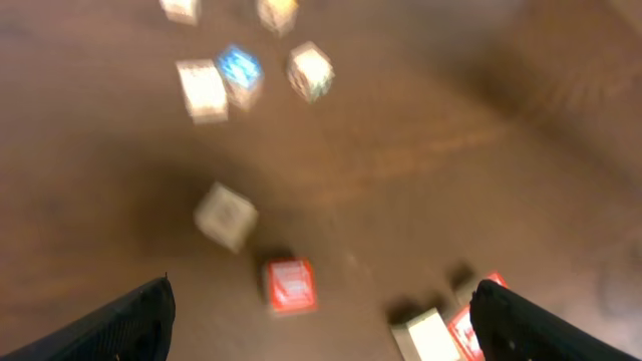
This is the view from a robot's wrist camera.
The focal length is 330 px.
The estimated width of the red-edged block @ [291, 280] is 3 cm.
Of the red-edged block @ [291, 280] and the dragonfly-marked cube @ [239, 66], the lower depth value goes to the red-edged block.
